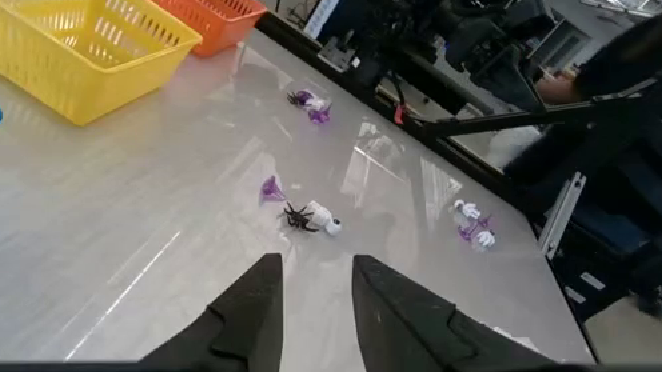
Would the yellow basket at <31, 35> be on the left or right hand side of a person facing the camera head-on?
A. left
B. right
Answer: B
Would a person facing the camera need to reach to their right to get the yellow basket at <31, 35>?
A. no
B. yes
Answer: B
